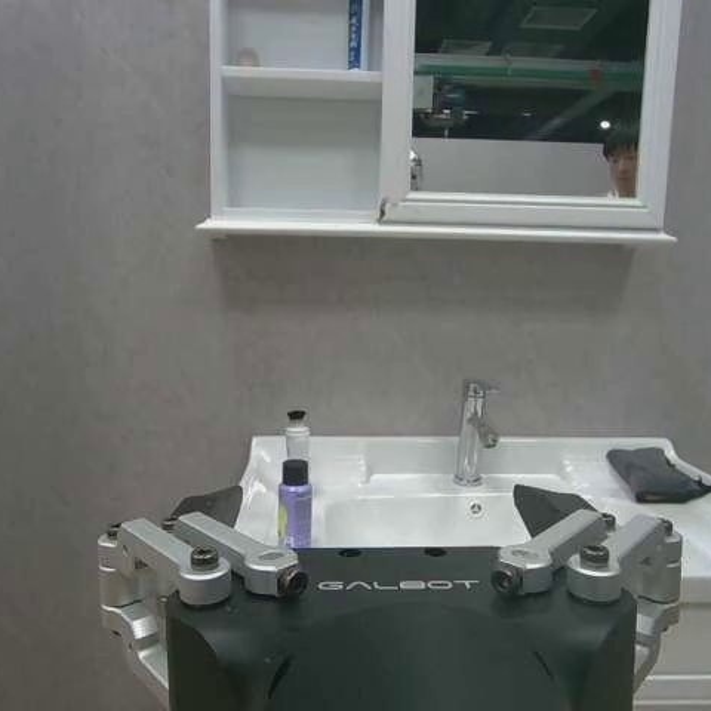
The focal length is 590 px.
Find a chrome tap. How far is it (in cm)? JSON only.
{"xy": [476, 433], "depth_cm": 104.4}
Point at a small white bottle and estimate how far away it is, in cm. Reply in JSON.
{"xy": [295, 433], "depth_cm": 94.3}
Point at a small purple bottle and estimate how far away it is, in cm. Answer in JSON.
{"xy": [295, 492], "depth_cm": 74.5}
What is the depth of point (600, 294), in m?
1.104
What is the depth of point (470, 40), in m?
0.945
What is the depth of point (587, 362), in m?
1.122
